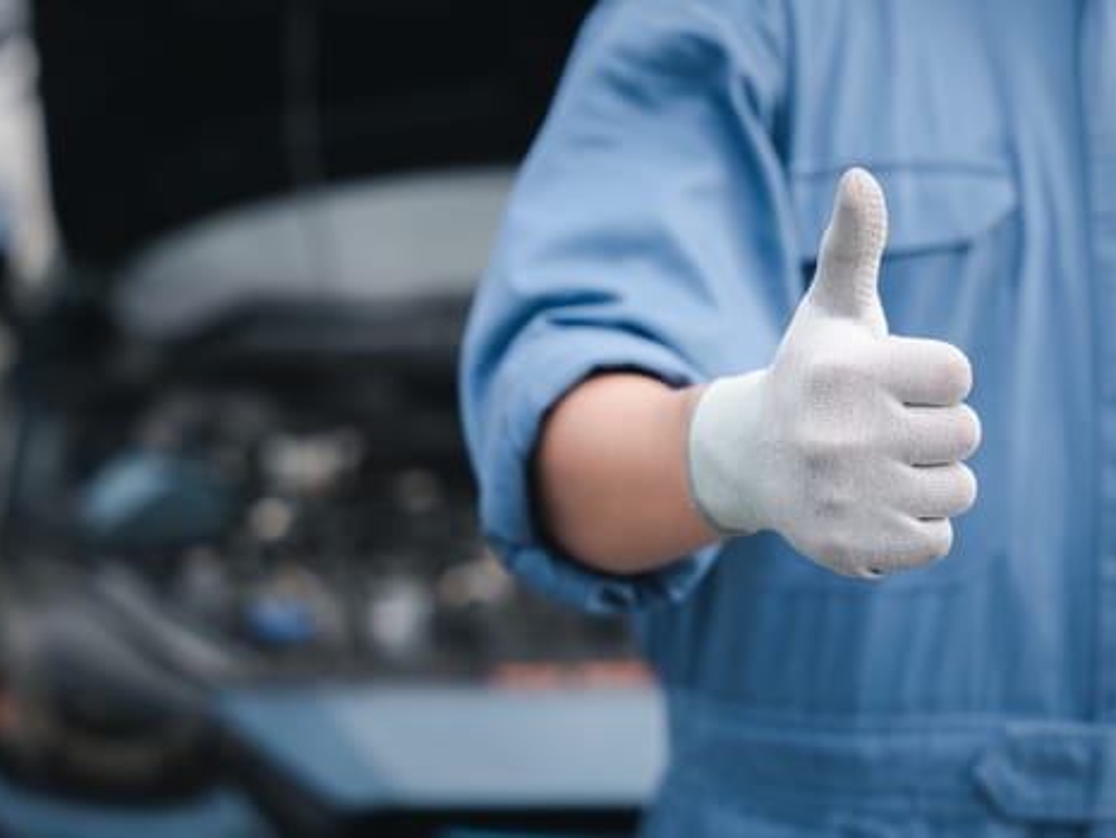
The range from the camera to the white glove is 1.16 meters.
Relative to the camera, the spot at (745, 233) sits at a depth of 1.33 meters.
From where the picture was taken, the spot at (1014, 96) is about 1.35 meters away.
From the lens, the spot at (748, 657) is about 1.40 meters away.
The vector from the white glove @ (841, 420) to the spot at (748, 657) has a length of 0.27 meters.
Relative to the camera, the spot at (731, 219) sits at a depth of 1.33 meters.
